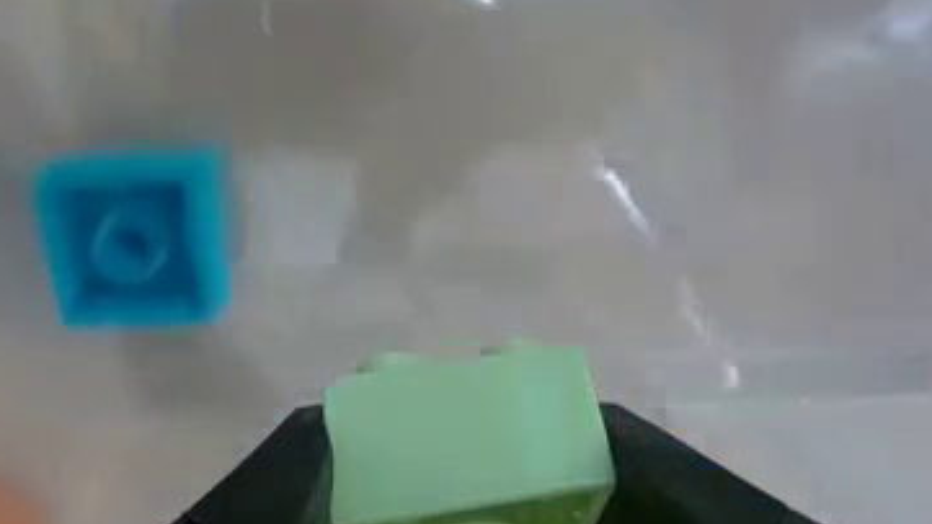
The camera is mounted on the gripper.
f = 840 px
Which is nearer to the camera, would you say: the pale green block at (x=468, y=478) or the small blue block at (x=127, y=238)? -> The pale green block is closer.
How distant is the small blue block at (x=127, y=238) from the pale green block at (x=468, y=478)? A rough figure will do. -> 100 millimetres
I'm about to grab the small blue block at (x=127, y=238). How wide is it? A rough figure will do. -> About 35 millimetres across.
